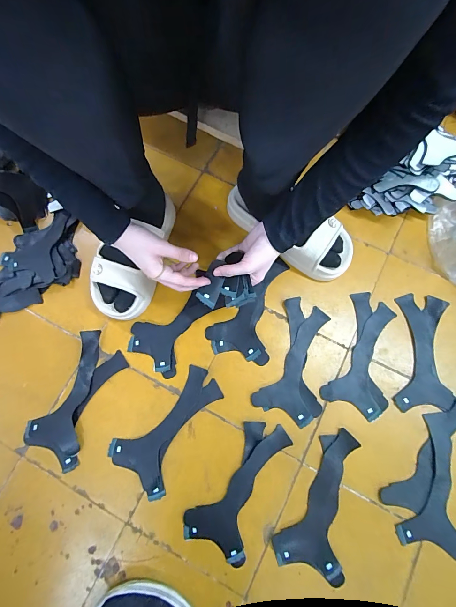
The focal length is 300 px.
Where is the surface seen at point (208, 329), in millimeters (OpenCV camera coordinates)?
(-35, 47, 533)

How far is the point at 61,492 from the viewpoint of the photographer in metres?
0.470

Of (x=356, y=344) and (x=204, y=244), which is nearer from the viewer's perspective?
(x=356, y=344)

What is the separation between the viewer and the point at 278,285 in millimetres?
551

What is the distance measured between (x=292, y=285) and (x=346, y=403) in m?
0.219

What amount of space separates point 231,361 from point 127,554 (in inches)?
12.61

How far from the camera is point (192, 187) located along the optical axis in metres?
0.608

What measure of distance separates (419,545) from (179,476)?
1.190 ft

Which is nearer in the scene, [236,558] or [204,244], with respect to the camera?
[236,558]

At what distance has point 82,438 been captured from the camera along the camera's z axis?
48.8 centimetres

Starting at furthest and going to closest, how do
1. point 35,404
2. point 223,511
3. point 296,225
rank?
point 35,404 → point 223,511 → point 296,225

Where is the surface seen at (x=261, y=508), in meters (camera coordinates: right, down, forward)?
(0.050, 0.311, 0.457)

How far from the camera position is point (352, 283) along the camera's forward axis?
1.806 ft

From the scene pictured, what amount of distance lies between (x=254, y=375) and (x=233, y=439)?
10.6 centimetres

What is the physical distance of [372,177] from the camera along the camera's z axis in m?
0.349

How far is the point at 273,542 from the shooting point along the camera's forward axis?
0.447m

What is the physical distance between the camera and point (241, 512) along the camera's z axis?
1.493ft

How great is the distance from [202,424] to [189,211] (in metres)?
0.394

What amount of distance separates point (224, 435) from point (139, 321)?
24.2 centimetres

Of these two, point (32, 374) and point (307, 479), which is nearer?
point (307, 479)

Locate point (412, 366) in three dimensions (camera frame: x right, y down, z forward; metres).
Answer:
(0.309, 0.106, 0.506)

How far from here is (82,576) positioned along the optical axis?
17.43 inches

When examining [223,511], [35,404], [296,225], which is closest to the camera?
[296,225]
